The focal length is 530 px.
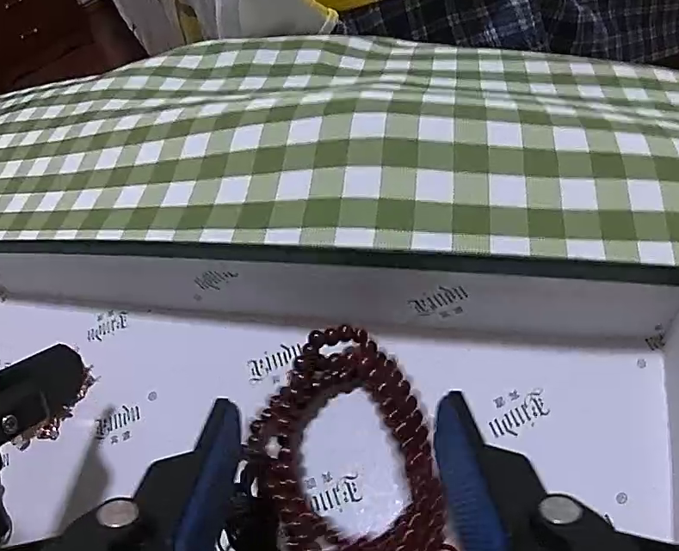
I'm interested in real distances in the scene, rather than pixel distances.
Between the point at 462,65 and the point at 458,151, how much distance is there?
0.404 feet

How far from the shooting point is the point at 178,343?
0.594 feet

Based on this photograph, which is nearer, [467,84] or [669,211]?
[669,211]

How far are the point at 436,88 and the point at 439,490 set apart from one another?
0.206m

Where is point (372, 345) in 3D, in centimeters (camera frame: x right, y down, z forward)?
(1.0, 2.2, 16.3)

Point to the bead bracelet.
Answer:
(353, 458)

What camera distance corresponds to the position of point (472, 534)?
0.082 m

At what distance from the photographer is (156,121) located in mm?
271

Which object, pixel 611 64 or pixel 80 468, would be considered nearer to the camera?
pixel 80 468

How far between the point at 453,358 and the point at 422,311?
18 millimetres

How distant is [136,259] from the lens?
0.173m

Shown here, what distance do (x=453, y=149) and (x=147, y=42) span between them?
1.029m

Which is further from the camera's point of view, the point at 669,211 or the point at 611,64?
the point at 611,64

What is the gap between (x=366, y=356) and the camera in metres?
0.160

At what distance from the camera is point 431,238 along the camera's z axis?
7.68 inches

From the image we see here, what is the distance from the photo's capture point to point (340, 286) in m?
0.161

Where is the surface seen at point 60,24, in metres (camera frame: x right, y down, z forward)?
(-1.072, -0.974, 1.666)

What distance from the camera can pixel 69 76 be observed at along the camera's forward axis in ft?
5.280
